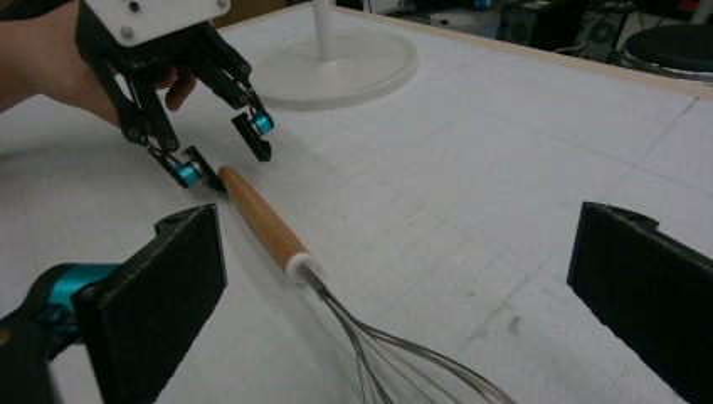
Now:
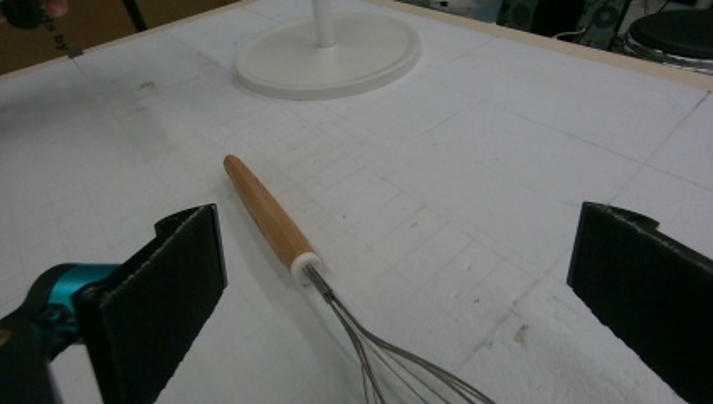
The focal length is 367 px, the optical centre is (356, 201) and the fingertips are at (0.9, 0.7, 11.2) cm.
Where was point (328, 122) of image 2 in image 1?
[330, 130]
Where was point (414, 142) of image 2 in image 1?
[412, 148]
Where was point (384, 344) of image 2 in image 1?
[379, 334]
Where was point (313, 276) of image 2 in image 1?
[308, 275]
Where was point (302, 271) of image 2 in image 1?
[297, 271]
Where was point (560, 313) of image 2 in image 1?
[552, 305]
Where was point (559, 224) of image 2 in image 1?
[551, 223]
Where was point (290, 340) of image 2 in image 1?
[285, 337]
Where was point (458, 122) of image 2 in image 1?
[454, 129]
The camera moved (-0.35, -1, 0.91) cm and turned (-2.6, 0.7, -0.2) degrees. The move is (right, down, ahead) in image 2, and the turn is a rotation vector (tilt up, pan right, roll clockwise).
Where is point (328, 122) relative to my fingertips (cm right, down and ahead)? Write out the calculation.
Match in image 1: (330, 130)
Lens distortion: small, but the parallax is too slight for a reliable depth
Estimated depth ≈ 31.5 cm
Right of the camera = (x - centre x) × depth / focal length = (328 - 356) × 31.5 / 367 = -2.4 cm
Down from the camera = (y - centre y) × depth / focal length = (122 - 201) × 31.5 / 367 = -6.8 cm
Offset = (right, down, depth) - fingertips = (-2.4, -6.8, 31.5) - (0.9, 0.7, 11.2) = (-3.3, -7.5, 20.3) cm
Between the fingers? no
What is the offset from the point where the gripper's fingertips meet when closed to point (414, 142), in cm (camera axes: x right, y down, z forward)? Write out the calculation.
Match in image 1: (412, 148)
Lens distortion: small
Corrected for the turn = (412, 148) rotated by (2.6, -0.7, 0.2) degrees = (408, 131)
Disparity in y = 131 - 142 = -11 px
Pixels from centre = 131 - 201 = -70 px
Depth = (focal length × move down - pixels from centre × move ahead) / disparity = (367 × (-1) - (-70) × 0.91) / (-11) = (-367 - (-63.7)) / (-11) = -303.3 / (-11) = 27.6 cm
Right of the camera = (x - centre x) × depth / focal length = (414 - 356) × 27.6 / 367 = 4.4 cm
Down from the camera = (y - centre y) × depth / focal length = (142 - 201) × 27.6 / 367 = -4.4 cm
Offset = (right, down, depth) - fingertips = (4.4, -4.4, 27.6) - (0.9, 0.7, 11.2) = (3.5, -5.1, 16.4) cm
Between the fingers? no
